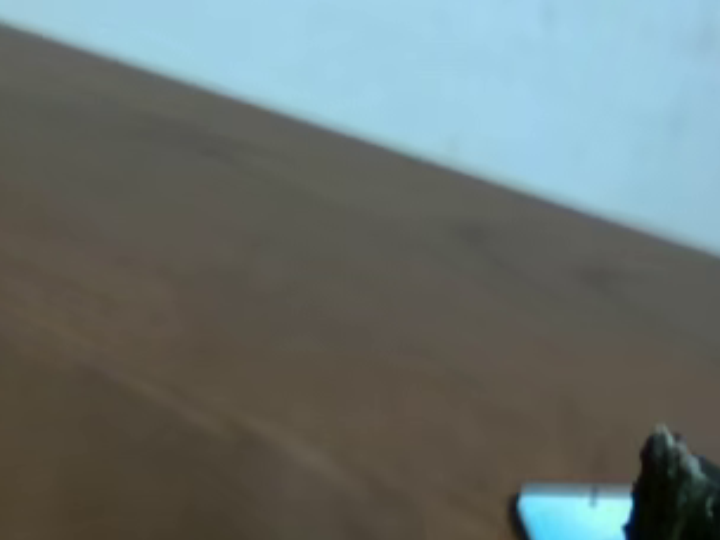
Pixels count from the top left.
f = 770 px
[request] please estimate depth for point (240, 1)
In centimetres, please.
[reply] Around 59.6 centimetres.
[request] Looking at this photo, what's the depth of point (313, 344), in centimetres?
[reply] Around 39.6 centimetres.
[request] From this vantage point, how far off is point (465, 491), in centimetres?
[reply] Around 34.1 centimetres.
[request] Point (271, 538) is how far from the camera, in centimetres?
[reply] Around 29.5 centimetres.
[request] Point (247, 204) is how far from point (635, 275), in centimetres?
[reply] Around 26.6 centimetres.
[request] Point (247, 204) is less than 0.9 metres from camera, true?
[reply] Yes.
